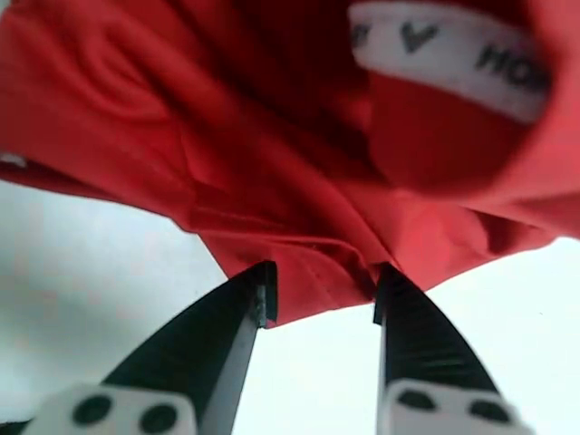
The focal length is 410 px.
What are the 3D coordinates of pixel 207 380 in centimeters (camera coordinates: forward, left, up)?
(8.3, 1.9, -3.3)

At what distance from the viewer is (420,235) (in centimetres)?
12.8

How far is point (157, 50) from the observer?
0.357 ft

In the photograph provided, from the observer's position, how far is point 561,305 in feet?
0.47

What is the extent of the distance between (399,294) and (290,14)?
0.08 metres

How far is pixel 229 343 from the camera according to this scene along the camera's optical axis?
0.311 ft

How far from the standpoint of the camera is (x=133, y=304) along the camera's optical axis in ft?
0.48

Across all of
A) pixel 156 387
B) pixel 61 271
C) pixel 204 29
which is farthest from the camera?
pixel 61 271

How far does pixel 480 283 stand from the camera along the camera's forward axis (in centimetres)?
13.9

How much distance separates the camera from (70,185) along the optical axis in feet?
0.41

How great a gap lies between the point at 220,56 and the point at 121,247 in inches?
2.76

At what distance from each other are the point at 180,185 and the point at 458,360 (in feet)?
0.29

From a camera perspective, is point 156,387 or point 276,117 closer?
point 156,387

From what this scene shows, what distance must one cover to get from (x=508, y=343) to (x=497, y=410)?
8.8 centimetres

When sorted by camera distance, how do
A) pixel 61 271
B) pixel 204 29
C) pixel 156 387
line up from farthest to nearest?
pixel 61 271, pixel 204 29, pixel 156 387

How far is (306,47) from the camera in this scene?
0.361 feet

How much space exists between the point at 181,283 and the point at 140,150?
0.158 ft

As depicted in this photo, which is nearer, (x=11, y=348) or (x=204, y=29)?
(x=204, y=29)

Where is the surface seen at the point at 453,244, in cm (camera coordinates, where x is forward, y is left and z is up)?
(13.0, -4.9, -0.8)

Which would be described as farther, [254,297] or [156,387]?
[254,297]

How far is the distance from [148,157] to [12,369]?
4.26 inches

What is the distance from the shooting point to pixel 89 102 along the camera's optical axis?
11.4 cm

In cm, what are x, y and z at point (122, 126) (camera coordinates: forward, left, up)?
(11.7, 5.0, 2.6)
